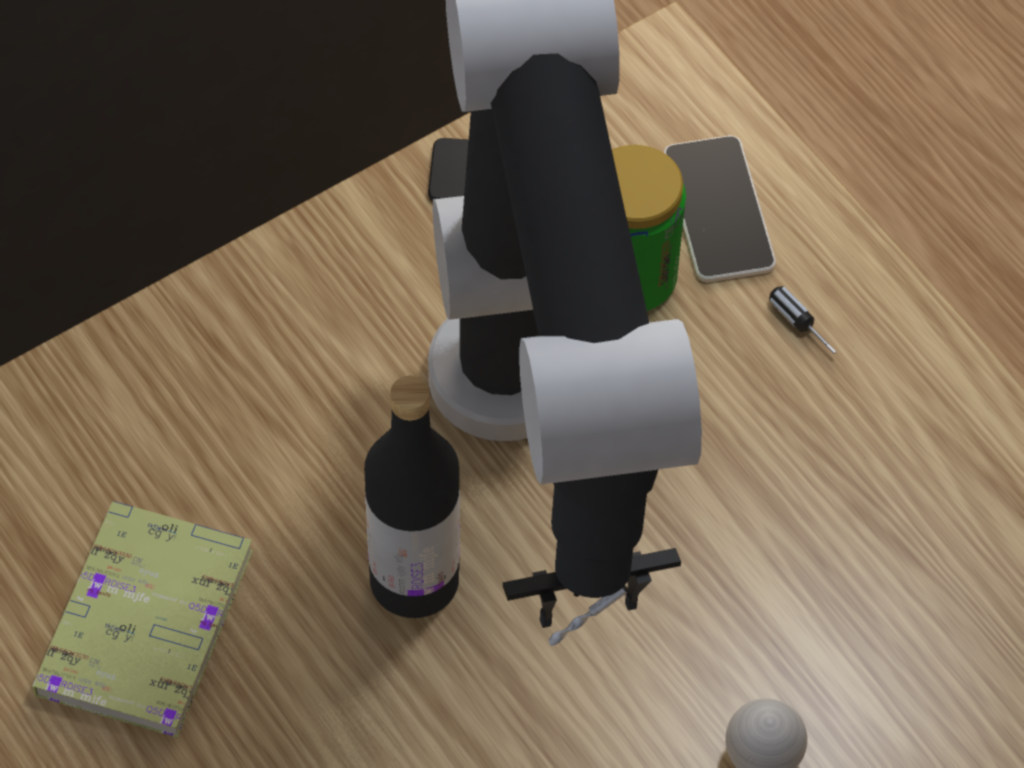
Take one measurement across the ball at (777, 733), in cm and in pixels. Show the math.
Actual span ≈ 6.4 cm
Edge pixels: (726, 733), (806, 733)
Span in pixels = 806 − 726 = 80 px
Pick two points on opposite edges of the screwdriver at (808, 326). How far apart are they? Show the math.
Actual span ≈ 8.0 cm
Edge pixels: (773, 289), (833, 353)
Span in pixels = √((833 − 773)² + (353 − 289)²) = 88 px
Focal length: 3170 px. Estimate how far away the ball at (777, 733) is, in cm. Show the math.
Depth = focal length × actual span / span in pixels = 3170 × 6.4 / 80 = 253.6 cm
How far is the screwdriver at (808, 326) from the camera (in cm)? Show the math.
Depth = focal length × actual span / span in pixels = 3170 × 8.0 / 88 = 288.2 cm
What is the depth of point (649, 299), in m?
2.814
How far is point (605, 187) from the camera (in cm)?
218.7
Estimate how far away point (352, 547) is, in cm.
270.4
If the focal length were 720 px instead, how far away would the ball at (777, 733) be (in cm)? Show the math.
Depth = focal length × actual span / span in pixels = 720 × 6.4 / 80 = 57.6 cm
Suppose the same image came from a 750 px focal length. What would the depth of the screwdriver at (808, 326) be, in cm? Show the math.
Depth = focal length × actual span / span in pixels = 750 × 8.0 / 88 = 68.2 cm
